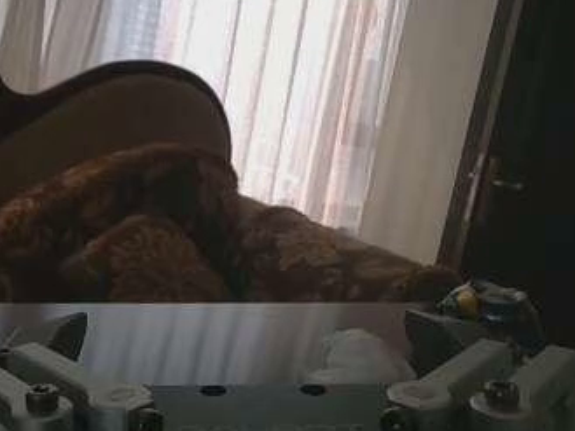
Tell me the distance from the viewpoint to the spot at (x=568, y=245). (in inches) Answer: Roughly 104.7 inches from the viewpoint.
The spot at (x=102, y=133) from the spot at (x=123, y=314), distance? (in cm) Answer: Straight line: 129.5 centimetres.
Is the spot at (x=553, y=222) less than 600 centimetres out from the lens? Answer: Yes.
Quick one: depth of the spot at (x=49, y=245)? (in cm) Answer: Depth: 155.0 centimetres.
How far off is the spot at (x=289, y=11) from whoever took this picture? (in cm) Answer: 295.2 centimetres or so.
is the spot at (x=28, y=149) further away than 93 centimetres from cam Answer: Yes.
